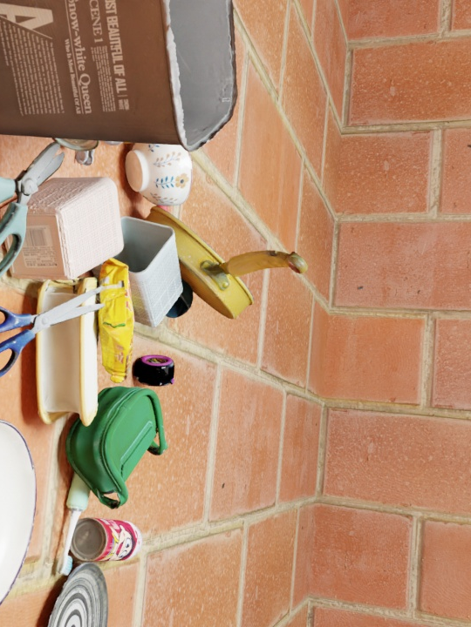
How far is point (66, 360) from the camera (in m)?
0.907
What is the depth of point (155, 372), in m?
1.152
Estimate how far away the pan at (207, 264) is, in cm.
105.7
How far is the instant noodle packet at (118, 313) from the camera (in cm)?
97.1
